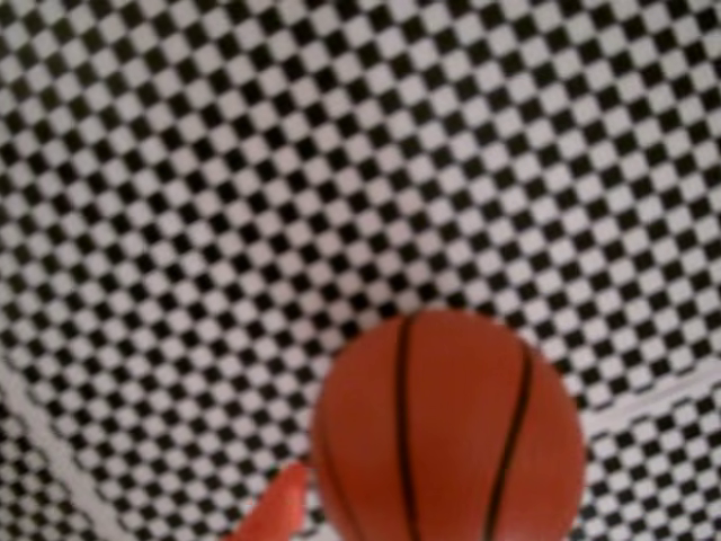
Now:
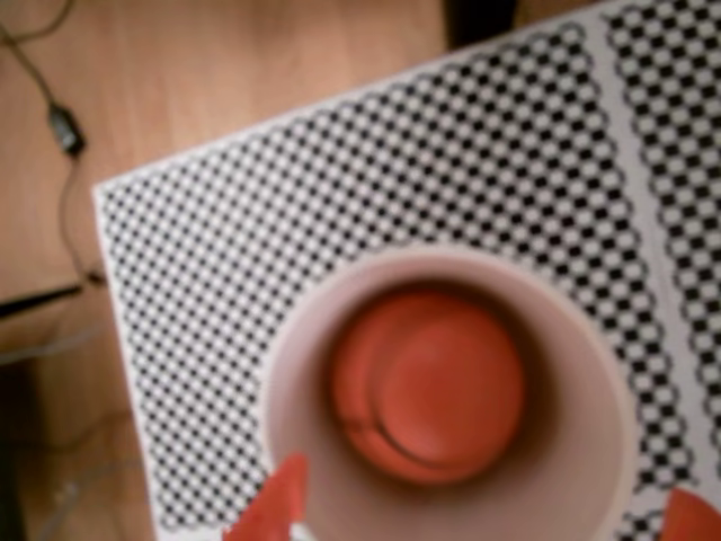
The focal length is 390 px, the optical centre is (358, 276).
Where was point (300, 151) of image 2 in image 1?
out of view
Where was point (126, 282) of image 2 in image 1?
out of view
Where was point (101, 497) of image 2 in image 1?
out of view
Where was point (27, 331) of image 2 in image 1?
out of view
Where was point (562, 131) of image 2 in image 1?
out of view
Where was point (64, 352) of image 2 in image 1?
out of view
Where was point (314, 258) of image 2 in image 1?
out of view
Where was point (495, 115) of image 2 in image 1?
out of view
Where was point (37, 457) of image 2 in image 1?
out of view
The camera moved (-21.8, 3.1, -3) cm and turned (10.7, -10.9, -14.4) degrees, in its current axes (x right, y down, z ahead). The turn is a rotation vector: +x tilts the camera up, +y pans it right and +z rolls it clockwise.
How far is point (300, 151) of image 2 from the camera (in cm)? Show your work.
Same point in image 1: out of view, so can't triangulate
Depth ≈ 21.4 cm
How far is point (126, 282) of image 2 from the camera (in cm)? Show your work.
Same point in image 1: out of view, so can't triangulate
Depth ≈ 24.3 cm
